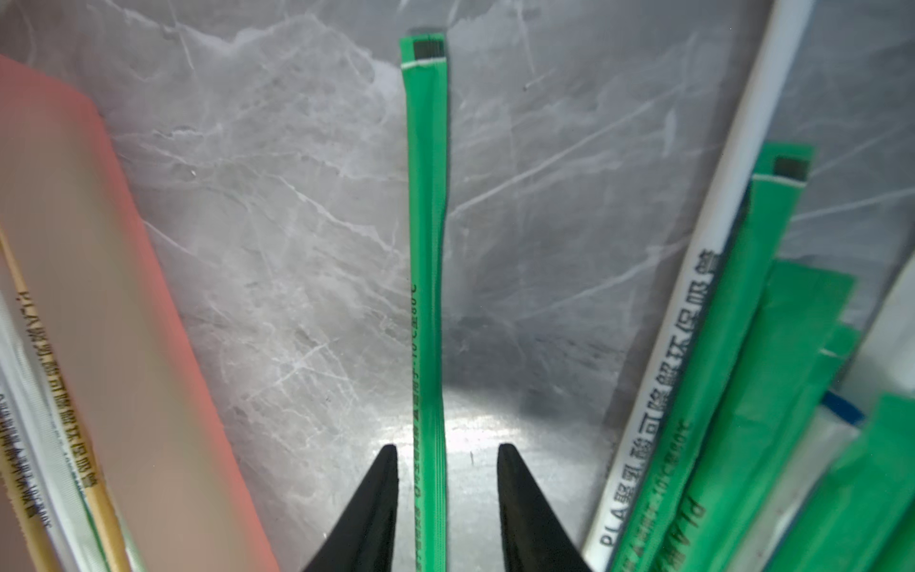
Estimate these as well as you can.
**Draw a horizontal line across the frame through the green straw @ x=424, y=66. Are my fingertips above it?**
No.

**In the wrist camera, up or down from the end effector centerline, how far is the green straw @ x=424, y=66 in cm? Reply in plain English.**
The TCP, moving up or down in the tool frame to center on the green straw @ x=424, y=66, needs to go 9.9 centimeters up.

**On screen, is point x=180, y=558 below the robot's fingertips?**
Yes.

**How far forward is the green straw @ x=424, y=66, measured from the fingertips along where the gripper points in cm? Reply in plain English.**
Counting only the direction the gripper points, the green straw @ x=424, y=66 is ahead of the jaw tips by 5.3 centimeters.

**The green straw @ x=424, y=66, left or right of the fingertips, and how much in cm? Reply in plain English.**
For the fingers to line up with the green straw @ x=424, y=66, the hand should shift 0.9 centimeters to the left.

